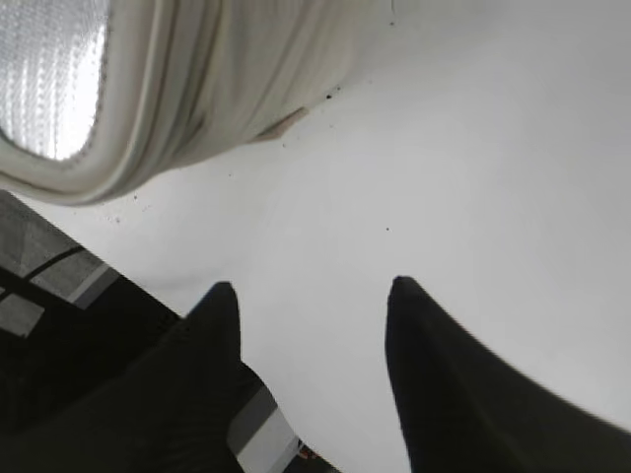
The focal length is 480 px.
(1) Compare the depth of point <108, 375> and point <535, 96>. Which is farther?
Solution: Point <108, 375>
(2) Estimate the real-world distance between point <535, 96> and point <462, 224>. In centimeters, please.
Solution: 6.7 cm
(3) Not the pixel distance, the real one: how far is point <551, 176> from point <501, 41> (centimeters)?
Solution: 6.2 cm
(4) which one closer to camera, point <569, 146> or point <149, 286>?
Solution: Point <569, 146>
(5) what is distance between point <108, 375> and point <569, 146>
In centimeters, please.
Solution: 37.2 cm
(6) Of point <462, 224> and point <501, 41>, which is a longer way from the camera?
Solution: Point <462, 224>
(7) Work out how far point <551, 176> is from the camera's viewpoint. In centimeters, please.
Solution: 21.4 cm
